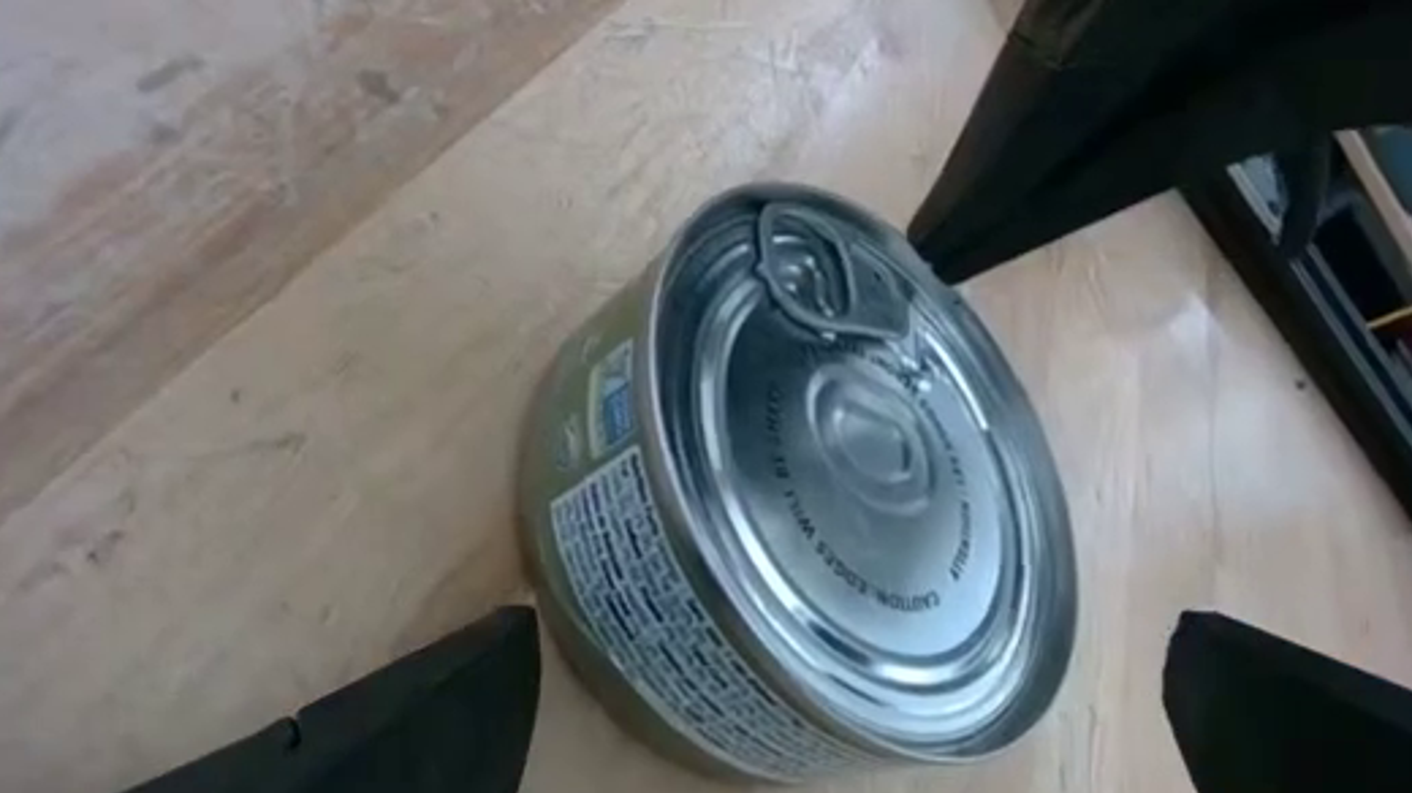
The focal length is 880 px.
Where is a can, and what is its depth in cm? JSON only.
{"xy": [742, 574], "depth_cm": 9.2}
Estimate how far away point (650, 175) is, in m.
0.14
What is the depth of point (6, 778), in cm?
6.9
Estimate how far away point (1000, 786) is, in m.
0.16
